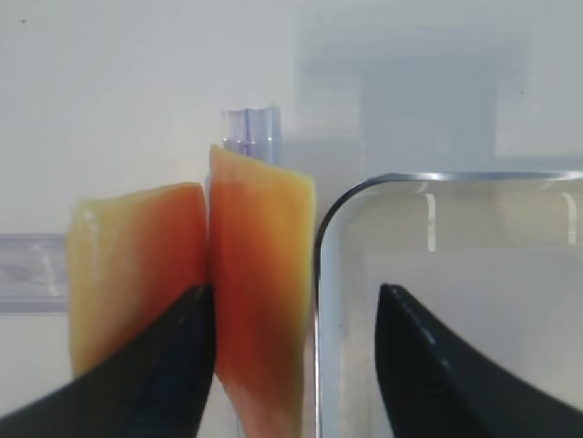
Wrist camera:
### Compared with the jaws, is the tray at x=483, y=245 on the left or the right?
right

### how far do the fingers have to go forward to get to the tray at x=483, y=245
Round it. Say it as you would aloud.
six centimetres

